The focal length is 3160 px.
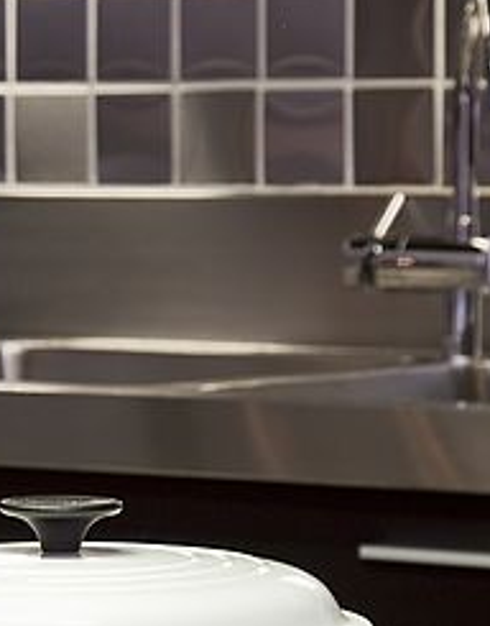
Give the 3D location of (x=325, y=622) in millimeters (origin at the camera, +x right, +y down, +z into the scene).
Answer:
(31, 118, 1214)

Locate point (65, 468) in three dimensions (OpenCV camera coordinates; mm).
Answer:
(-177, 153, 3108)

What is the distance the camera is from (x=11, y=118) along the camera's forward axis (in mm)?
3964

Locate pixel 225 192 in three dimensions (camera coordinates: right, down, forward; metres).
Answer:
(-0.02, -0.14, 3.79)

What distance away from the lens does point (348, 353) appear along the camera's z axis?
3645mm

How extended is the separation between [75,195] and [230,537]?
967 mm

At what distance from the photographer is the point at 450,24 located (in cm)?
364

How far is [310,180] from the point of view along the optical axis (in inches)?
147

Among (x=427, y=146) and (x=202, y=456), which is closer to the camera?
(x=202, y=456)

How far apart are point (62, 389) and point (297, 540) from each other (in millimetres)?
287

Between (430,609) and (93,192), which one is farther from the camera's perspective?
(93,192)

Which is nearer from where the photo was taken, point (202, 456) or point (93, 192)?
point (202, 456)

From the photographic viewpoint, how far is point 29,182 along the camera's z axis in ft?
13.0

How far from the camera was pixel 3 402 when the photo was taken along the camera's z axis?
313cm

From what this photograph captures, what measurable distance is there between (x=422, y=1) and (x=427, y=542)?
3.08 feet

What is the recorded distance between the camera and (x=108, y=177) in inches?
153

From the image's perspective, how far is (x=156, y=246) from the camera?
3.85 metres

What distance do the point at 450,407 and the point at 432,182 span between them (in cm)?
81

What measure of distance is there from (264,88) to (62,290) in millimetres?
377

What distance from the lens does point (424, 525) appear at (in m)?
2.92

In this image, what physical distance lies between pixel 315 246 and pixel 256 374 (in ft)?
0.57
